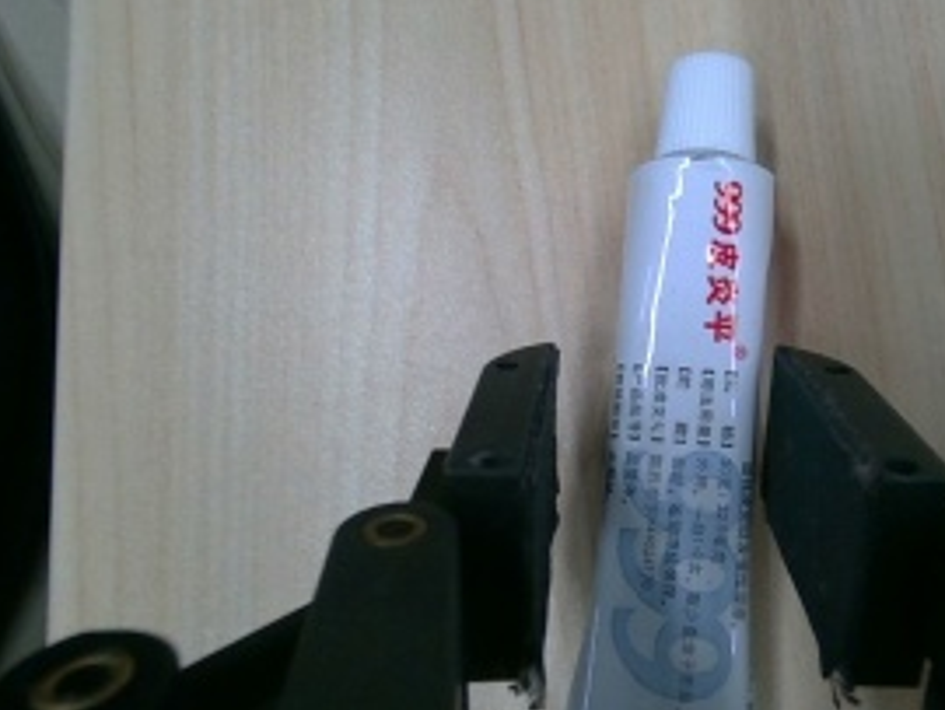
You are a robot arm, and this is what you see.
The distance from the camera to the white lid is 116 mm.
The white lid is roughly 13 mm across.
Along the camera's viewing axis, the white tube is 99 mm out.
